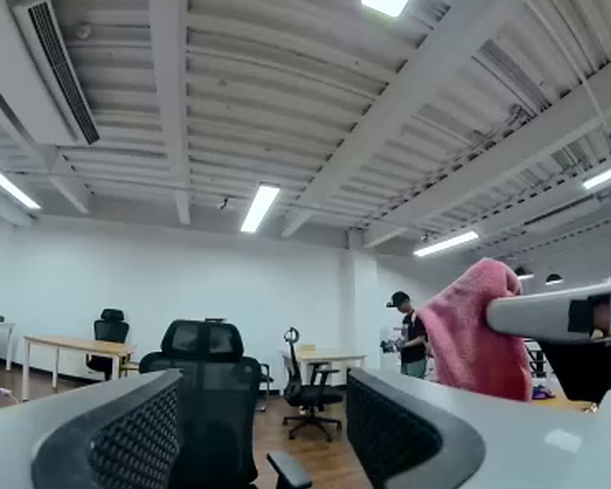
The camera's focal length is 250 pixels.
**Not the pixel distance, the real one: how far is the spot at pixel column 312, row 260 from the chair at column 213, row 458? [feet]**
12.3 ft

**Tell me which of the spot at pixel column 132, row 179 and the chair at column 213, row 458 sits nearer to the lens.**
The chair at column 213, row 458

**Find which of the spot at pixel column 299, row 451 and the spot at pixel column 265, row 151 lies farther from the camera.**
The spot at pixel column 265, row 151

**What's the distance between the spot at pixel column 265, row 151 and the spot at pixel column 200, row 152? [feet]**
2.4 ft

